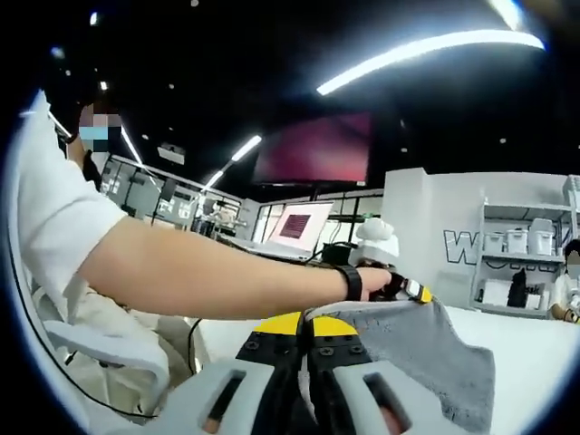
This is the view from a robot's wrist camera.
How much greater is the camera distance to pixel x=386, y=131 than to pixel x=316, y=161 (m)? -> Approx. 1.59m.
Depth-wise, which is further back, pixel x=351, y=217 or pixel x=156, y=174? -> Pixel x=156, y=174.
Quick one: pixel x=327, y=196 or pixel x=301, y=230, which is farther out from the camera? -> Pixel x=327, y=196.
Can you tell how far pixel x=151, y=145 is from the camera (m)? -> Approx. 3.77m.
